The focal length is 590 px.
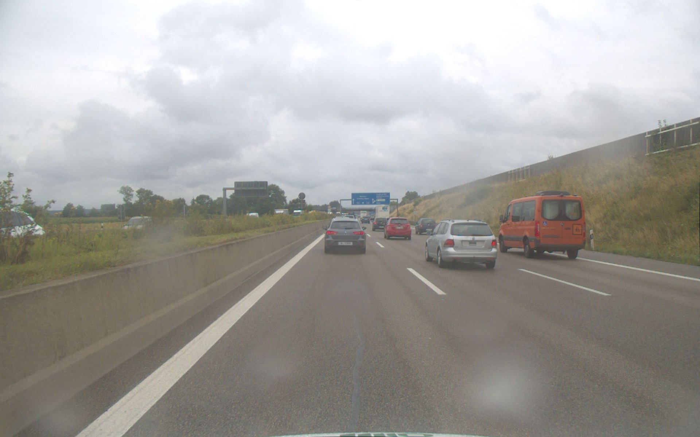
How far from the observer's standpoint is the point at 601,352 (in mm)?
6818

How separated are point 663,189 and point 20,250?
38.2 m

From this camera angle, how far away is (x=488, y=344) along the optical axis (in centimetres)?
724

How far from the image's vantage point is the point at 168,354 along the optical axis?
21.2 ft

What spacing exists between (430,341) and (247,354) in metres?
2.29

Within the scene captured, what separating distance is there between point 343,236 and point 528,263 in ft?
22.7

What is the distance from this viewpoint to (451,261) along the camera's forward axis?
663 inches

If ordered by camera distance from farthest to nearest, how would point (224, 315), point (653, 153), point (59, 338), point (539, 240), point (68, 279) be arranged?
point (653, 153) → point (539, 240) → point (224, 315) → point (68, 279) → point (59, 338)

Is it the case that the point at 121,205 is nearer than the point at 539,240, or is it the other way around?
the point at 539,240

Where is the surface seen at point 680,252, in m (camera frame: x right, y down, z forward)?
(12.71, 1.39, 23.06)

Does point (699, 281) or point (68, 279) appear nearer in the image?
point (68, 279)

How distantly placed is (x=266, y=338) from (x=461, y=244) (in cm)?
1004

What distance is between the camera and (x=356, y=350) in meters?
6.84

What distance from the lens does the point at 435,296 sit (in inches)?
450

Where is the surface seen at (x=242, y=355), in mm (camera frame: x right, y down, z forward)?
(-1243, 1463, 6441)

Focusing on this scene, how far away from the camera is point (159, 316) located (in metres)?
7.28

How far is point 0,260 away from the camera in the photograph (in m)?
7.11

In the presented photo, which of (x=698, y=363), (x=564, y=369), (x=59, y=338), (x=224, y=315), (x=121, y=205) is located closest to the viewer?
(x=59, y=338)

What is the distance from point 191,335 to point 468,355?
3.49 meters

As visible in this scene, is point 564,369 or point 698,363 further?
point 698,363

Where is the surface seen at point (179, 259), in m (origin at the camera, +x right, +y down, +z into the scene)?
(-2.56, 0.62, 8.56)

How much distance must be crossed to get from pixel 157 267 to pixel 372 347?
292 cm

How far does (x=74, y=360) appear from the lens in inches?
196
